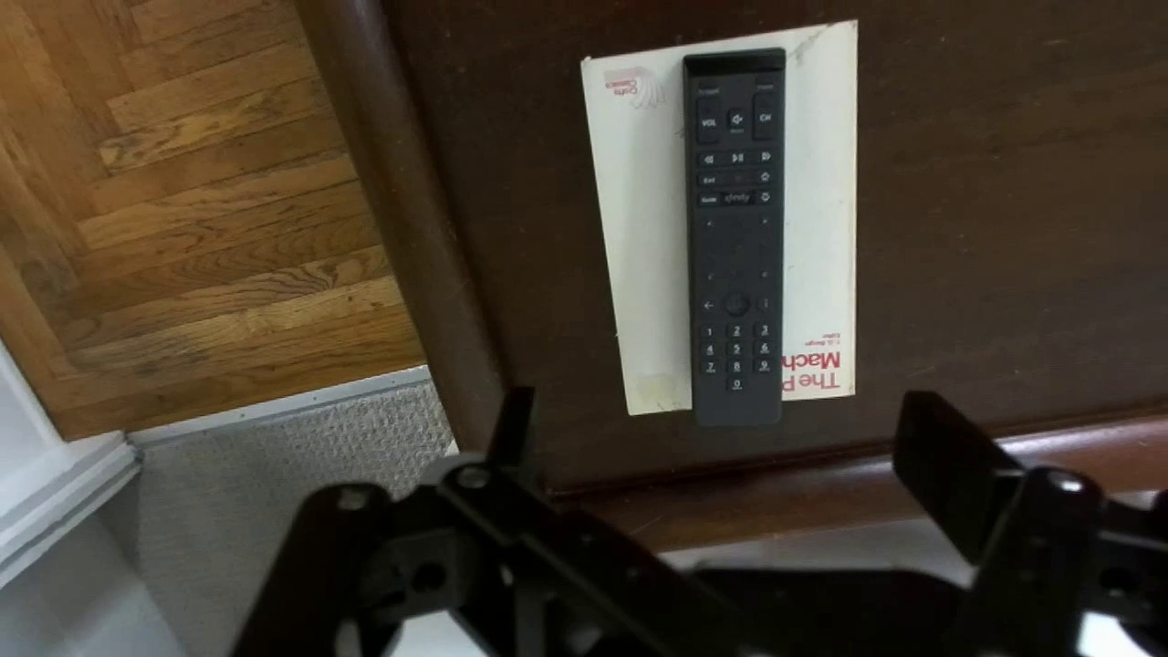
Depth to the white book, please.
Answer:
31.8 centimeters
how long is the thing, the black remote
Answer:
18.7 centimeters
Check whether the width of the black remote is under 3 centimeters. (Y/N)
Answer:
N
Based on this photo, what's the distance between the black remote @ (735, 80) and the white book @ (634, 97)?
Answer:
4.8 centimeters
